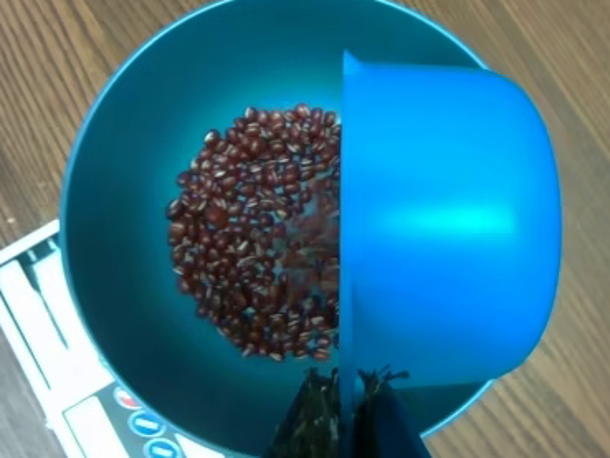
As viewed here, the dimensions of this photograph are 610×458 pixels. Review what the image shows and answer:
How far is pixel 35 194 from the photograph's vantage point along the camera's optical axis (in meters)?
0.287

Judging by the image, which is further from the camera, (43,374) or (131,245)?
(43,374)

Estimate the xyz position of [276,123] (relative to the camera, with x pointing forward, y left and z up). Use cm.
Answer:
(24.6, 1.2, 4.8)

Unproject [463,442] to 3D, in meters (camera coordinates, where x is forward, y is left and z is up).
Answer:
(0.275, -0.083, -0.111)

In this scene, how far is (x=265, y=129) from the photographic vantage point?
24.7cm

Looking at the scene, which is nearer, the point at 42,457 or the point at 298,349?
the point at 298,349

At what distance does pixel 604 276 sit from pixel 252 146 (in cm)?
20.9

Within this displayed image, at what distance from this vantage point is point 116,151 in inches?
8.08

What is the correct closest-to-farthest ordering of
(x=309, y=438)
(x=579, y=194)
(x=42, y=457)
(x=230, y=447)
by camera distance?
1. (x=309, y=438)
2. (x=230, y=447)
3. (x=42, y=457)
4. (x=579, y=194)

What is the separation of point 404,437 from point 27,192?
26.9 centimetres

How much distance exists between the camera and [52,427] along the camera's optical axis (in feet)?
0.895

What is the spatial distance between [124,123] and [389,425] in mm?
165

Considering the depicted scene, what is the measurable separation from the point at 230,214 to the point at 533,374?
0.596 ft

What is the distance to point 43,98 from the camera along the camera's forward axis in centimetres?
29.3

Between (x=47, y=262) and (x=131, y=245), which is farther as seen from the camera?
(x=47, y=262)

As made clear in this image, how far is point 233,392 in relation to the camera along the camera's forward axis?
210 millimetres

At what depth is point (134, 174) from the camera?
220 mm

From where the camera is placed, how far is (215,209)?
0.239 m

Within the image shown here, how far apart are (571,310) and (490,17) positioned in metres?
0.178

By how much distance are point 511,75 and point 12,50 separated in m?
0.276

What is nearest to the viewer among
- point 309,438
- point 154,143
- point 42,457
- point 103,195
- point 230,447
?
point 309,438

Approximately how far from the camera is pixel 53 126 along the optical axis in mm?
292

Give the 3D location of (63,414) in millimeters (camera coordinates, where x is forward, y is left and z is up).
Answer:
(260, 109, -85)
